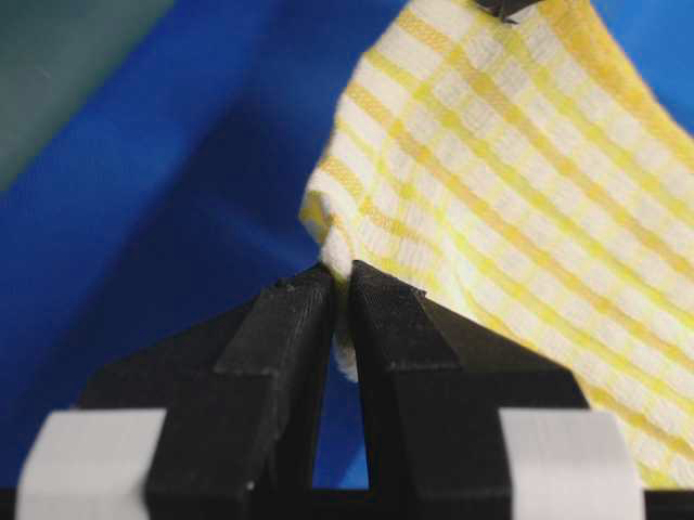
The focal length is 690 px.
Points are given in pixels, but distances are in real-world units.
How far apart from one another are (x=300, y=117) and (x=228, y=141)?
0.03 metres

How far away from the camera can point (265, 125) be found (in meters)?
0.25

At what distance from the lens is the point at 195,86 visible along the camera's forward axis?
25.3 centimetres

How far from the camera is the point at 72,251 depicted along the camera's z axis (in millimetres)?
228

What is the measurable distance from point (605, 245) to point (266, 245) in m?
0.11

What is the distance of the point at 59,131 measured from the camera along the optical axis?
0.800 feet

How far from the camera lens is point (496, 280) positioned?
222 mm

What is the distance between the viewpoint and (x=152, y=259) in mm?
228

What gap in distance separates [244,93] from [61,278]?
9.2 centimetres

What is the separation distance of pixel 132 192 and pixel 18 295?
0.05 meters

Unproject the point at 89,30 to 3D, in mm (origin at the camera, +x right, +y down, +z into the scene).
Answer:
(-89, -82, 249)

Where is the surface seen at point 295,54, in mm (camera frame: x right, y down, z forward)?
(-15, -76, 260)

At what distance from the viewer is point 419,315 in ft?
0.35

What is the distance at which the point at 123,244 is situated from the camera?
230 mm

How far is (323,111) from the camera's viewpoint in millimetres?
253

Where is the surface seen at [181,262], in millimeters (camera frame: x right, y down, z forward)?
(-51, 2, 228)

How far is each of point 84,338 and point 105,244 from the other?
3.2 cm

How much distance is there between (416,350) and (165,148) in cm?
17.7
